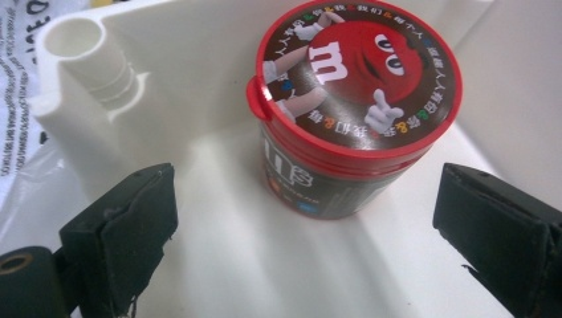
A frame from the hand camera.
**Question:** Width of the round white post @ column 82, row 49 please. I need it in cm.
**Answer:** Approximately 1.6cm.

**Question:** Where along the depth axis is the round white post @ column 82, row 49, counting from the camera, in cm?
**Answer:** Depth: 8.4cm.

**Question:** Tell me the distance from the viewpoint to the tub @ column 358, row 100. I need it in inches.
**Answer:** About 3.2in from the camera.

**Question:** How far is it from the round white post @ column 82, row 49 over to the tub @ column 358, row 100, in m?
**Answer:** Best guess: 0.082m.

